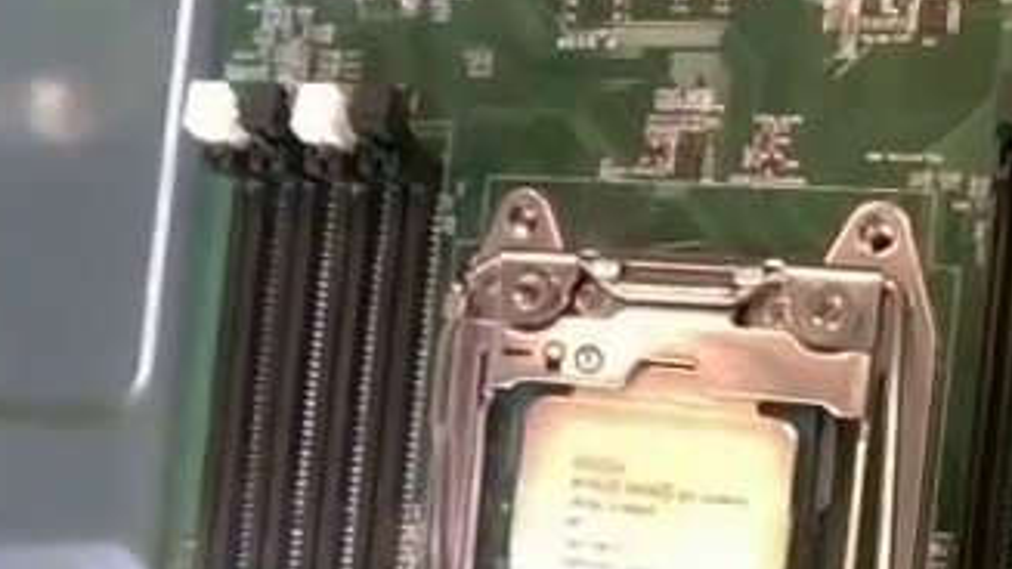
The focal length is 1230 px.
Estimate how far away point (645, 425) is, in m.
0.179
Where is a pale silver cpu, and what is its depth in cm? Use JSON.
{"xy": [676, 545], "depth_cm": 17.8}
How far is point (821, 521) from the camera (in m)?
0.173
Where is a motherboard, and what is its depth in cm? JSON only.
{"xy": [911, 298], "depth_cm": 17.4}
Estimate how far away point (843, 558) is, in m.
0.173
